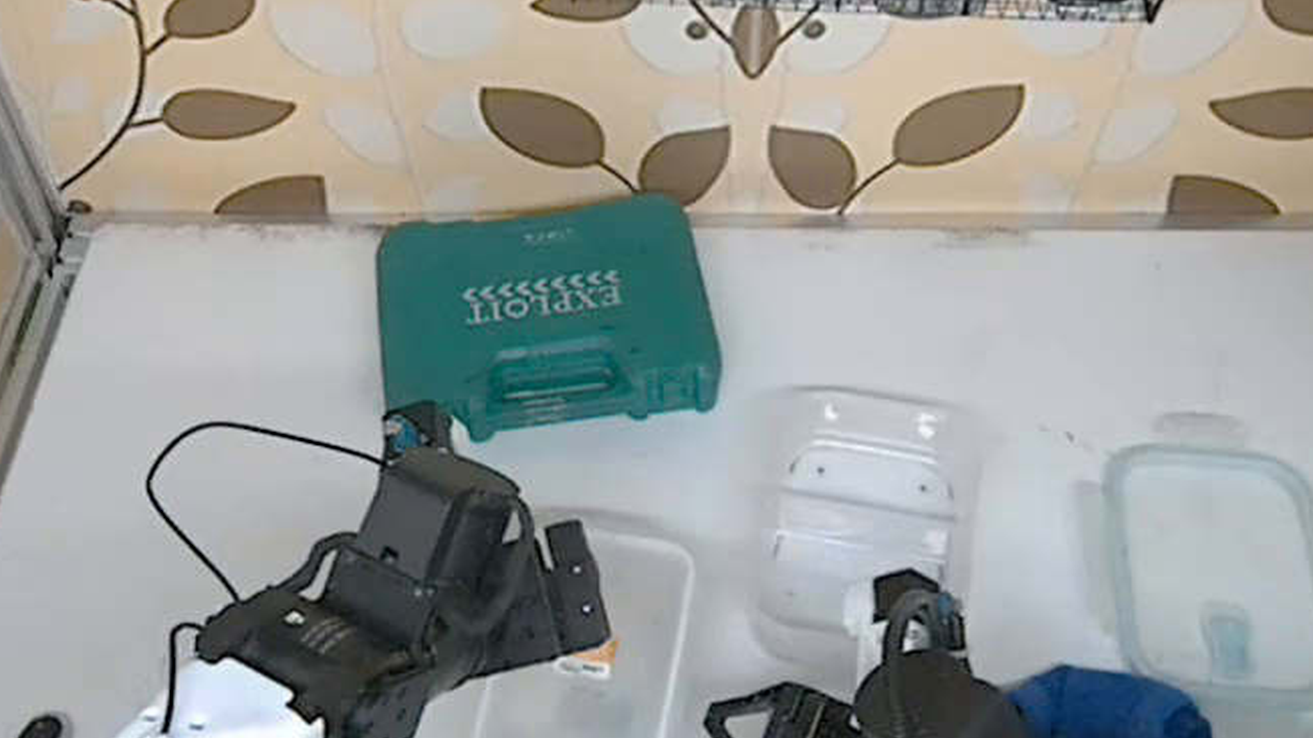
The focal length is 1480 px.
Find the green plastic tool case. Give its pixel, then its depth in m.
(485, 325), 1.104 m
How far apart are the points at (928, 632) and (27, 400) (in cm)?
72.5
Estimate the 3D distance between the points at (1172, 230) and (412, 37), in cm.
65.4
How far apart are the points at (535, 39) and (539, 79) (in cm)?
3.5
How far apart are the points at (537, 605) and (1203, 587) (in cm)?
49.2
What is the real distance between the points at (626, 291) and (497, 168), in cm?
19.0
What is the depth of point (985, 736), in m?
0.66
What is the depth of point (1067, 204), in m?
1.26
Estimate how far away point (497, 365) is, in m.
1.08
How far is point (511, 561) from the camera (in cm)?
76.3
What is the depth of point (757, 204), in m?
1.26
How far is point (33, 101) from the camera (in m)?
1.18
